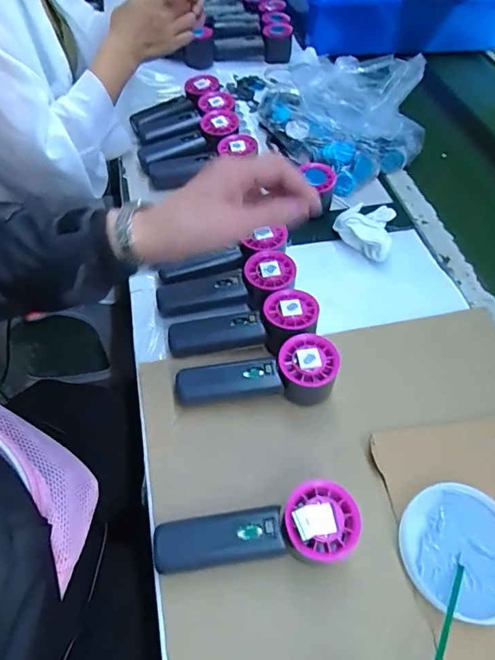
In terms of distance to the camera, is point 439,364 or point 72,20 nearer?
point 439,364

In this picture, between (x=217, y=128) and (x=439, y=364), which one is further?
(x=217, y=128)

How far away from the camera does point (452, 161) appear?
0.729 m

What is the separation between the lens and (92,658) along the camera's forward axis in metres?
0.454

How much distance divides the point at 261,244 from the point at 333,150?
255mm

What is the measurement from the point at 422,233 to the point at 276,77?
446mm

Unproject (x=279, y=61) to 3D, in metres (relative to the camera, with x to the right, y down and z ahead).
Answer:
(0.065, -0.548, 0.859)

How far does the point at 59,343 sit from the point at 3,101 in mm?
853

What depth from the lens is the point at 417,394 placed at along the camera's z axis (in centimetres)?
59.7

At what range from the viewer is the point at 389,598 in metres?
0.351

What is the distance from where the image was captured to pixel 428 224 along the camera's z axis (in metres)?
0.610

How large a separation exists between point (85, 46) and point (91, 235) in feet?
1.839

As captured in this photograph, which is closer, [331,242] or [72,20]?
[331,242]

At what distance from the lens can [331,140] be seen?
0.648 m

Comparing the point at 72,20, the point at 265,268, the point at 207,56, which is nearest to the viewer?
the point at 265,268

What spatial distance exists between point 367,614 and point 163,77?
0.920m

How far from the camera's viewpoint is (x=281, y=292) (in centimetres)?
45.0

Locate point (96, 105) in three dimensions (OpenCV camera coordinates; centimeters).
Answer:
(-20.0, -29.7, 55.6)

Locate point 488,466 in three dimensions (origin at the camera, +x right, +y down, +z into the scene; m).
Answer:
(0.216, 0.122, 0.379)

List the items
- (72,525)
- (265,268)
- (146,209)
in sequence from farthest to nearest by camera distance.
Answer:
(265,268), (72,525), (146,209)

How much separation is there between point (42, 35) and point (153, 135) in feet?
0.601

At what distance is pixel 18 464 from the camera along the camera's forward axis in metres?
0.380

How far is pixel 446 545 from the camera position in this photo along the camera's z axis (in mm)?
357
